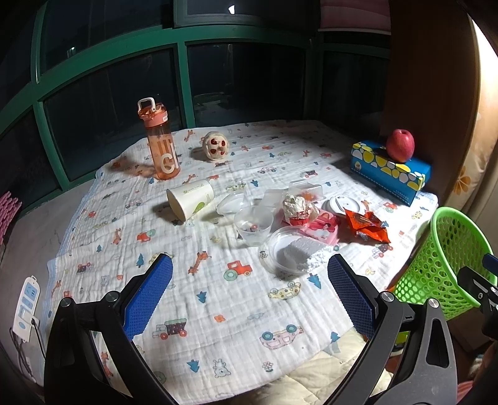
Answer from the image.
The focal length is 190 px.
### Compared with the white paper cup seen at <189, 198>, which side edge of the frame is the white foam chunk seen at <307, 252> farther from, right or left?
left

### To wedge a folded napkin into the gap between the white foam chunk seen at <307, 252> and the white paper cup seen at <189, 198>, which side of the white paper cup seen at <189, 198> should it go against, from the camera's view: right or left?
right

